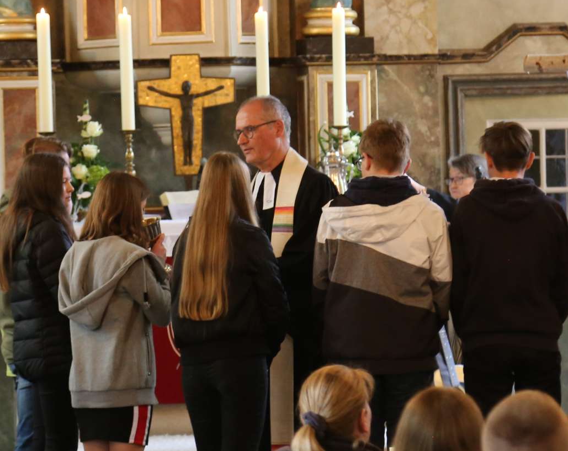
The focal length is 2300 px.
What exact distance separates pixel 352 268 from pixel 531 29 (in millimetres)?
6848

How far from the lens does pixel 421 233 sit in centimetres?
715

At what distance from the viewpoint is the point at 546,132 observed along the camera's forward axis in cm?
1398

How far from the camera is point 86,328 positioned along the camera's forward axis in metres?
7.97

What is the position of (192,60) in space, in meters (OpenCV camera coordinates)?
(-0.50, -0.89, 12.45)

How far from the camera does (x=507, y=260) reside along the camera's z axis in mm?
7109

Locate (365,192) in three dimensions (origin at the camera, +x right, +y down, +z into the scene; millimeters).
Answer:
(255, -102, 7232)

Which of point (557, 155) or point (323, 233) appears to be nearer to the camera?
point (323, 233)

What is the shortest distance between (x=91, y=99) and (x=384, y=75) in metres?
1.71

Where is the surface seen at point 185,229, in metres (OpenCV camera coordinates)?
(-0.33, 0.01, 7.58)

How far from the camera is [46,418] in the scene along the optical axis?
821 centimetres

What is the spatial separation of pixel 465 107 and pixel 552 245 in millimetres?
6724

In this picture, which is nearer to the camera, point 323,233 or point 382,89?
point 323,233

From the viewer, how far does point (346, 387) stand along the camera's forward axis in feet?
17.0

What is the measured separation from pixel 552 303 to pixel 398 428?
9.77 ft

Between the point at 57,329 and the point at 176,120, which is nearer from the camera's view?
the point at 57,329

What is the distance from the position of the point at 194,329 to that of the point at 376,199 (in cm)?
73

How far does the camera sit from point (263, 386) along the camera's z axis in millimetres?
7471

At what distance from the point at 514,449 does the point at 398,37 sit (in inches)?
382

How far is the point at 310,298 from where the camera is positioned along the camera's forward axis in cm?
797

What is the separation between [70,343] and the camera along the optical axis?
27.3ft
